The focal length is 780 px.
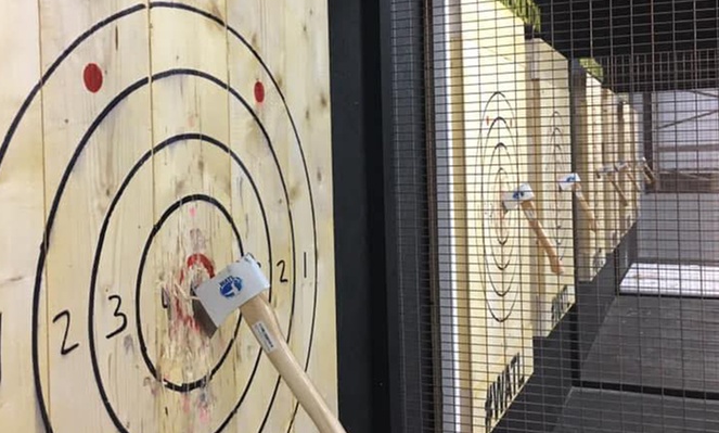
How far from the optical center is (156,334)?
0.92m

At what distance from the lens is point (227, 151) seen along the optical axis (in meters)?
1.06

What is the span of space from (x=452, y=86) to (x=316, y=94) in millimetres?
573

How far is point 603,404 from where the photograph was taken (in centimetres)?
332

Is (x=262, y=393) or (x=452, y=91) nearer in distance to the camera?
(x=262, y=393)

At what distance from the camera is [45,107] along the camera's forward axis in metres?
0.76

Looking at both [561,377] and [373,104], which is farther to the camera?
[561,377]

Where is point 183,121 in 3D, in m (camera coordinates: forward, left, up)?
(0.97, 0.22, 0.12)

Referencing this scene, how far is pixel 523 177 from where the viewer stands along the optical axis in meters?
2.48

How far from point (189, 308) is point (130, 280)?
117mm

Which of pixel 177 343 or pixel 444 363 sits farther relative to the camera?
pixel 444 363

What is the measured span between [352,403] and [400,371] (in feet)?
0.49

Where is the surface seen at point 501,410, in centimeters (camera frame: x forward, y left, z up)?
(217, -39, -54)

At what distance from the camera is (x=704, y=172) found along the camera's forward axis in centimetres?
291

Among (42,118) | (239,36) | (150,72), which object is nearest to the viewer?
(42,118)

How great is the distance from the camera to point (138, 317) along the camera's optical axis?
2.91 feet

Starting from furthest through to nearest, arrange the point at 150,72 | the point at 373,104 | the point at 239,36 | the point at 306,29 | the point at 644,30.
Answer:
1. the point at 644,30
2. the point at 373,104
3. the point at 306,29
4. the point at 239,36
5. the point at 150,72

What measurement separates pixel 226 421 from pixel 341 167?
0.62 metres

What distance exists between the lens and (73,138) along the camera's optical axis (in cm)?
79

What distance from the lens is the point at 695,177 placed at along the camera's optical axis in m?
2.98

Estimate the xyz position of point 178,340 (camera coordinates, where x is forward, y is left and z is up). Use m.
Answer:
(0.95, 0.22, -0.15)

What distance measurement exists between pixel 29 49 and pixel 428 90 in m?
1.17

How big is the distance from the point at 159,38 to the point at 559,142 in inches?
90.1
